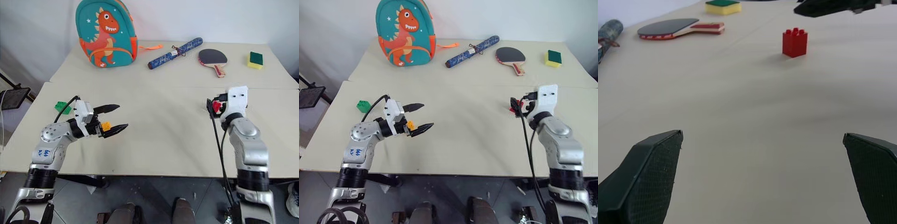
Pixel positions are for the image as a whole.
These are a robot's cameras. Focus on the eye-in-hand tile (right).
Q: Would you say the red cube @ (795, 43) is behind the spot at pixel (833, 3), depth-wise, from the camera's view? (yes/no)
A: Yes.
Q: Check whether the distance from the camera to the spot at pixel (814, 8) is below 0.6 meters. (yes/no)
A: Yes.
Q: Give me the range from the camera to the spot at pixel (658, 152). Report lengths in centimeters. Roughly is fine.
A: 8 centimeters, roughly.
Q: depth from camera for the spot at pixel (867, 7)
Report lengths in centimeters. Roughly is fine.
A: 29 centimeters or so.
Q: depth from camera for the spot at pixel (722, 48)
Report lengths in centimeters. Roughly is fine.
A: Roughly 49 centimeters.
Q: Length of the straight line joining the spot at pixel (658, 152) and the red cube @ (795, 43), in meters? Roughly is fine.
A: roughly 0.38 meters
